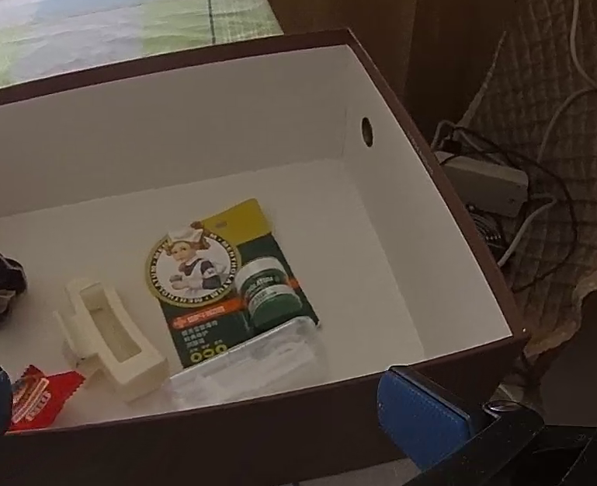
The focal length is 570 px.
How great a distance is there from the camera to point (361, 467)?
30.6 centimetres

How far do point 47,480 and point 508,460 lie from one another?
0.228 metres

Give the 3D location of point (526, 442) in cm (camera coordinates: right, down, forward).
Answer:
(3.7, 3.0, 8.2)

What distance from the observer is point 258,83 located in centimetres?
39.2

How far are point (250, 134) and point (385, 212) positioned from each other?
0.116 m

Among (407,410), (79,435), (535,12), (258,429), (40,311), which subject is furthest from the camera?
(535,12)

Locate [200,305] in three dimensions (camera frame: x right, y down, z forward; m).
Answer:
(-0.063, 0.041, 0.374)

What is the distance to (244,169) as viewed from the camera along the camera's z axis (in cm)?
45.0

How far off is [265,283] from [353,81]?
0.507 feet

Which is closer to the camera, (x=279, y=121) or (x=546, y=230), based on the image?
(x=279, y=121)

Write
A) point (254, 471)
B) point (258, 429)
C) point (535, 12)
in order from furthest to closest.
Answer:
point (535, 12) → point (254, 471) → point (258, 429)

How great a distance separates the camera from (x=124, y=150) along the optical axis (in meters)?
0.406

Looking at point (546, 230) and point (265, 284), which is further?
point (546, 230)

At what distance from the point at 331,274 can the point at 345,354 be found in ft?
0.204

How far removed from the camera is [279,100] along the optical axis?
40.7cm

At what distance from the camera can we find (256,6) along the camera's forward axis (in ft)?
2.081

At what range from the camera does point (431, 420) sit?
11.0cm

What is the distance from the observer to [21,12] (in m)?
0.647

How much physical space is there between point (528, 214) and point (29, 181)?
0.696 m

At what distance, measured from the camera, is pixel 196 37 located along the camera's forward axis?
23.21 inches

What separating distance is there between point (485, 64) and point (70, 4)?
2.362 ft

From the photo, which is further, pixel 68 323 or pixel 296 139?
pixel 296 139

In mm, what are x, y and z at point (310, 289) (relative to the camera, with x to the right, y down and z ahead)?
(8, 31, 385)
